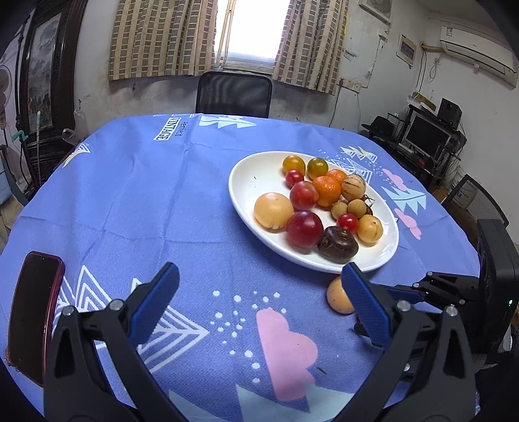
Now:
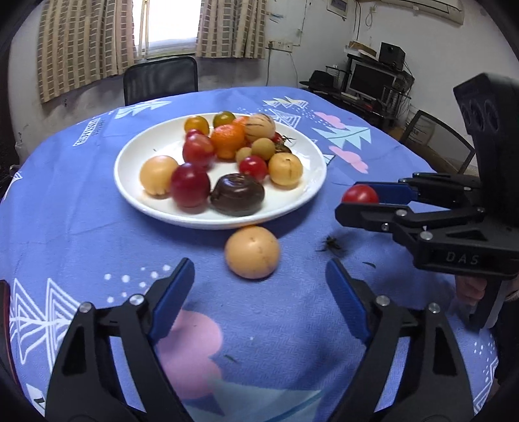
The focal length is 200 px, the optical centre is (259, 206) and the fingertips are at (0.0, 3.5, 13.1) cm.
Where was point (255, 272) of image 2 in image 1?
[348, 310]
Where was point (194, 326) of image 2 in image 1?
[297, 344]
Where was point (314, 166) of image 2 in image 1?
[389, 231]
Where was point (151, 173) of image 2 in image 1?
[268, 208]
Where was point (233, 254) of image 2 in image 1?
[335, 295]
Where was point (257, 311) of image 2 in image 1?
[341, 337]
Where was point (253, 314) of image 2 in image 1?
[338, 338]
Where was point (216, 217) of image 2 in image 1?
[321, 261]
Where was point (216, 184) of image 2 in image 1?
[324, 233]
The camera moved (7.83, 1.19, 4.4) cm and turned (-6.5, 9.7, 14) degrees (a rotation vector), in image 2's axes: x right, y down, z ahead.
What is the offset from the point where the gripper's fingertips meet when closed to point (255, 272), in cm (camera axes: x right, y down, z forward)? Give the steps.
Match in image 1: (348, 310)
Lens distortion: too large to triangulate
Depth ≈ 13.5 cm
Right of the camera ≈ -0.3 cm
Down from the camera ≈ 4.7 cm
Offset = (right, down, depth) - fingertips = (-0.3, 4.7, 13.5) - (0.0, 3.5, 13.1) = (-0.3, 1.2, 0.4) cm
Between the fingers? maybe
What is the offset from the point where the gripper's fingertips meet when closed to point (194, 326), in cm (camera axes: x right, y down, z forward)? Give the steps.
Match in image 1: (297, 344)
Lens distortion: too large to triangulate
Depth ≈ 11.3 cm
Right of the camera ≈ -4.5 cm
Down from the camera ≈ 8.2 cm
Offset = (right, down, depth) - fingertips = (-4.5, 8.2, 11.3) - (0.0, 3.5, 13.1) = (-4.5, 4.7, -1.8) cm
Between the fingers? no
